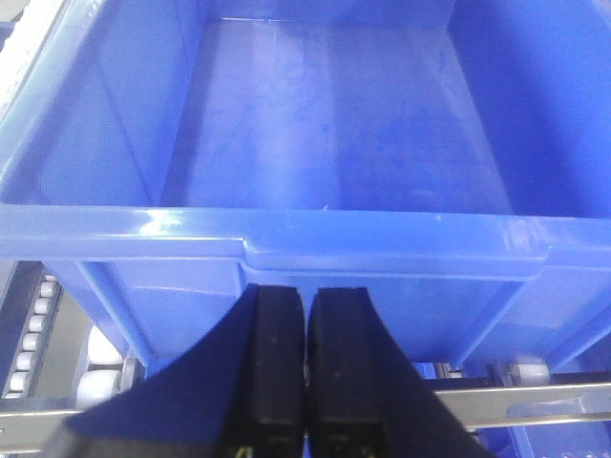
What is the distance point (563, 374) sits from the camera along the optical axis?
0.32 metres

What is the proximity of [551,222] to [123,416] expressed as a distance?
18.6 cm

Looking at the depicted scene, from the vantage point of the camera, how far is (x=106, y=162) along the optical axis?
0.30m

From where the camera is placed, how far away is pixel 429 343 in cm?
28.9

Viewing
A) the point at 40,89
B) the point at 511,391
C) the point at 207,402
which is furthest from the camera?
the point at 511,391

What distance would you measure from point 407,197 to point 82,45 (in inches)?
11.04

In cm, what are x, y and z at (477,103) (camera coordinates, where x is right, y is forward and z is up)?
(19.2, 49.5, 10.8)

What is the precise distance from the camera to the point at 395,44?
1.873 feet

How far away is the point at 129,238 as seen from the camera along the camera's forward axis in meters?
0.18

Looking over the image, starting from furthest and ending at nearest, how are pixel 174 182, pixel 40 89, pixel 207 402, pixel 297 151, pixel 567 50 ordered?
pixel 297 151, pixel 174 182, pixel 567 50, pixel 40 89, pixel 207 402

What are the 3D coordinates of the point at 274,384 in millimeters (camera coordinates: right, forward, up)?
(-3, 84, -31)

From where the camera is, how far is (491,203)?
1.378 ft

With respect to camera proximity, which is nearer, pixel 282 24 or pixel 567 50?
pixel 567 50

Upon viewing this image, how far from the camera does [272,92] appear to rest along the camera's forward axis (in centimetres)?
50.6

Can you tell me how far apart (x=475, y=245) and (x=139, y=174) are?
0.841 ft

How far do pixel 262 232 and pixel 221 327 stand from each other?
9.3cm

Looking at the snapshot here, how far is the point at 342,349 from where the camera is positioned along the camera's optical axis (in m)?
0.09

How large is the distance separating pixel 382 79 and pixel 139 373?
1.266 feet

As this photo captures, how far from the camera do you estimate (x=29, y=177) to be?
215mm

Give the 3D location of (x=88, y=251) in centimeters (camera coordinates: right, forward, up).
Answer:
(-8.2, 18.9, -1.8)

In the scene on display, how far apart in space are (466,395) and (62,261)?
24.9cm

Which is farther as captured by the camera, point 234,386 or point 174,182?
point 174,182

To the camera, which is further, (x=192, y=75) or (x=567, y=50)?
(x=192, y=75)
